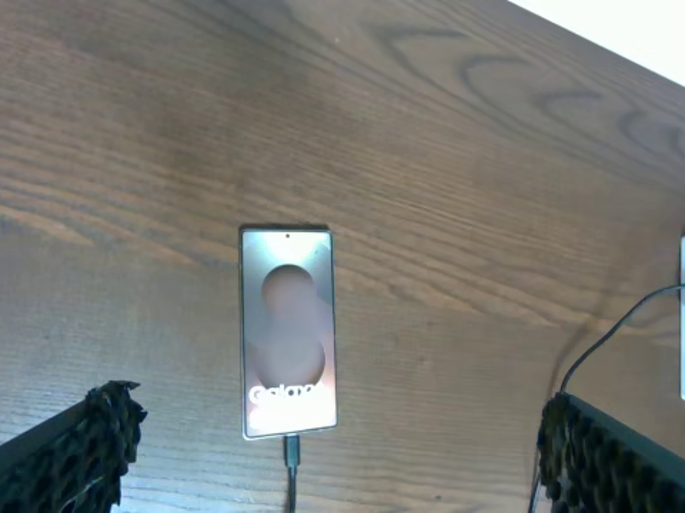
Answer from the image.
(1) What's the z-distance of pixel (517,361) from the camera? Give it in mm.
Solution: 467 mm
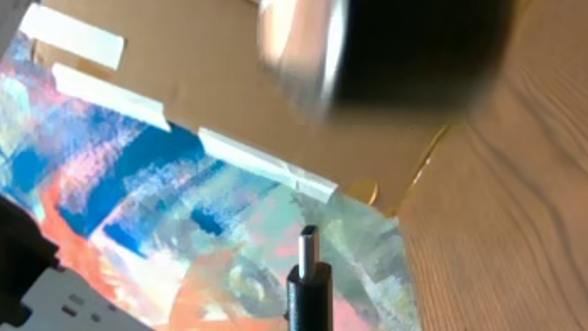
(2) What's the z-distance of pixel (281,259) from the camera? Give it in mm.
Solution: 950 mm
